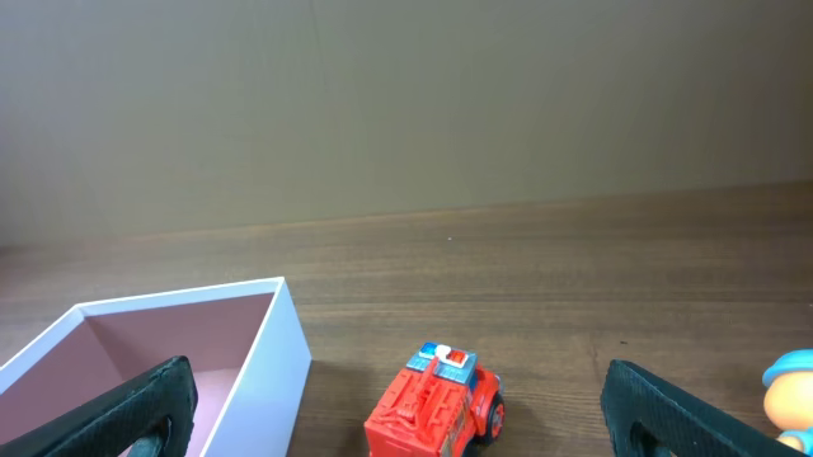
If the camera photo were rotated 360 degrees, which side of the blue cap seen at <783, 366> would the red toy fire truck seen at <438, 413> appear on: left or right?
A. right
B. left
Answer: B.
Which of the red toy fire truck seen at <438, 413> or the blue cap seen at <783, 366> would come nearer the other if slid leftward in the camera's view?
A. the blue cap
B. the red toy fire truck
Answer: A.
